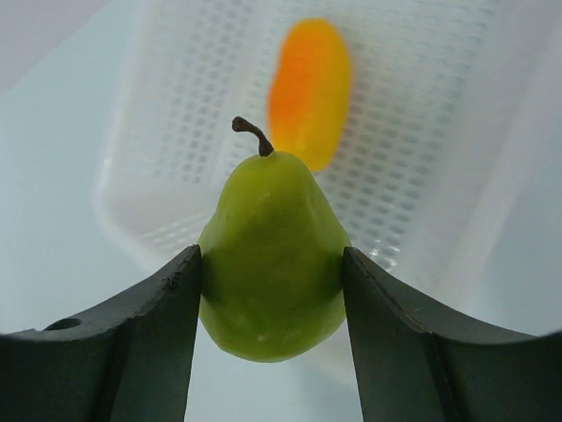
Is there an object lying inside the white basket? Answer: Yes, there is.
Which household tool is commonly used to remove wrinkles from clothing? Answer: A clothes iron.
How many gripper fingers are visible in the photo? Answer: Two gripper fingers.
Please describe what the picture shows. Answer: A dark two-fingered gripper holds a green pear above a white perforated basket that contains an orange and yellow oval object.
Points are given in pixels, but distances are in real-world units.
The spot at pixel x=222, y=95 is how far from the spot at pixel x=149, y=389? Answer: 297 millimetres.
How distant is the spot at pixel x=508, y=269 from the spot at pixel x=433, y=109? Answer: 130 millimetres.
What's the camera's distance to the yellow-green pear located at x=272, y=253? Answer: 128 millimetres.
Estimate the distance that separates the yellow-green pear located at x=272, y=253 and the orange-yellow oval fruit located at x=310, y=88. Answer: 183 millimetres.
